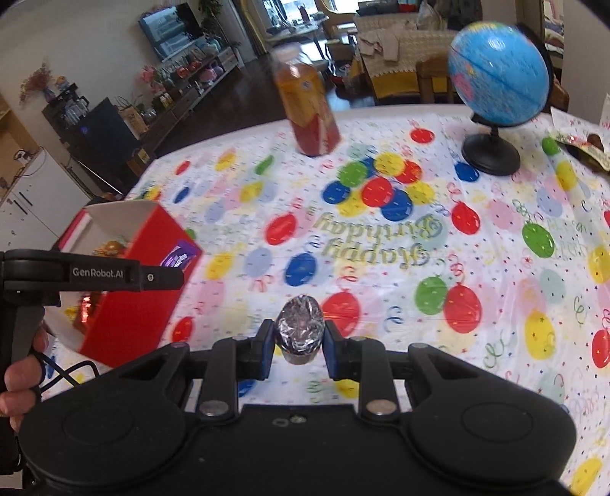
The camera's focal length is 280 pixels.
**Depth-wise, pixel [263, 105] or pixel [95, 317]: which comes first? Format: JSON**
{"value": "pixel [95, 317]"}

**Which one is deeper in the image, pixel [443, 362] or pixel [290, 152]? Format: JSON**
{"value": "pixel [290, 152]"}

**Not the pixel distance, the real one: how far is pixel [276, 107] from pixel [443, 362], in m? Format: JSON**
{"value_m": 2.675}

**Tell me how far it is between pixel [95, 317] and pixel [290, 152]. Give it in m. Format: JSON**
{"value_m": 0.399}

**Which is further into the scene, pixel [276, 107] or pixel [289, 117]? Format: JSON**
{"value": "pixel [276, 107]"}

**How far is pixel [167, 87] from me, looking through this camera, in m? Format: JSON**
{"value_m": 2.563}

